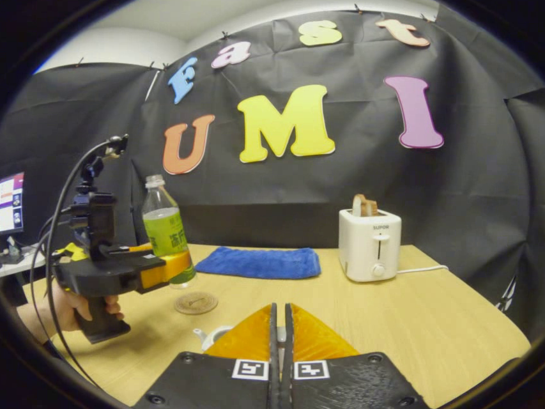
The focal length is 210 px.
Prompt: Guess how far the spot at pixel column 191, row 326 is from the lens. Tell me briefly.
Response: Looks like 265mm.

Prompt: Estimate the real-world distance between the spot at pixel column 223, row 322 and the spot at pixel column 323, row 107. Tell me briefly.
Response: The distance is about 754mm.

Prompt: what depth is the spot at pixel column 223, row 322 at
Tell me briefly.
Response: It's about 286mm away.

